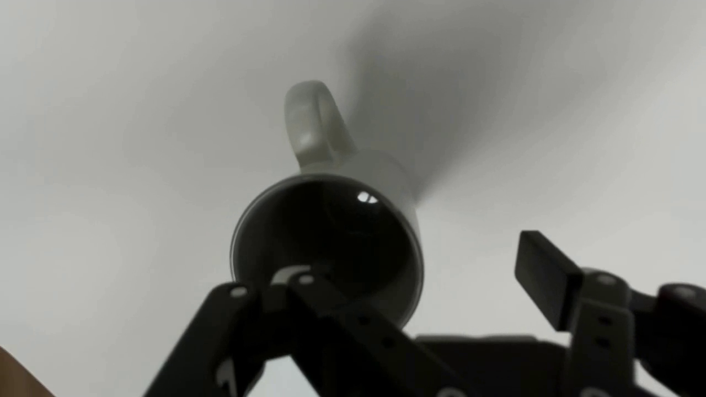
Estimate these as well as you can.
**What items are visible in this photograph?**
A white mug with a dark interior, a black gripper, a pale surface, and a small brown area at the lower left corner are visible.

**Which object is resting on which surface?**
The mug is resting on the pale, plain surface.

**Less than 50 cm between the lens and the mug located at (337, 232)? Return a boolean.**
True

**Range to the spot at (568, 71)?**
24.4 cm.

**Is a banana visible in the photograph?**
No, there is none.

